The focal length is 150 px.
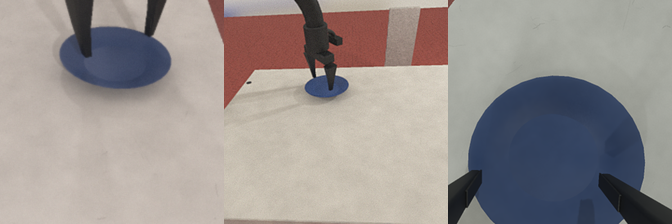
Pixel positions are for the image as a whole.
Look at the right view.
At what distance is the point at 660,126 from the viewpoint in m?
0.172

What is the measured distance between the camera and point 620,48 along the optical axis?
160 mm

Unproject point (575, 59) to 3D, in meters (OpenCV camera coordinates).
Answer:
(0.014, -0.052, 0.153)

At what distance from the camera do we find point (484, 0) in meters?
0.134

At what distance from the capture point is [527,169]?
0.148 m

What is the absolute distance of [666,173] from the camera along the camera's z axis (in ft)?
0.579

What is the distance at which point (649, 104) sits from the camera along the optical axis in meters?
0.169

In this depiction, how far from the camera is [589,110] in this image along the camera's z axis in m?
0.148

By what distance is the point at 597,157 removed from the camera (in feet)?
0.523

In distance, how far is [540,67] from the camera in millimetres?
148

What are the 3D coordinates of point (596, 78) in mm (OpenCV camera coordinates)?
(34, -34, 158)
